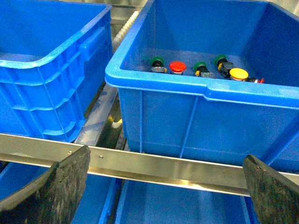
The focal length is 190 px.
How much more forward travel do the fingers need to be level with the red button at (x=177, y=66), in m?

0.369 m

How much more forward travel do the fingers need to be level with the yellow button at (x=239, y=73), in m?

0.361 m

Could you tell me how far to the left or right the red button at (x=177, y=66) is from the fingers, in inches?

Right by 2.4 in

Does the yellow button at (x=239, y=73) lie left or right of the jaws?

Right

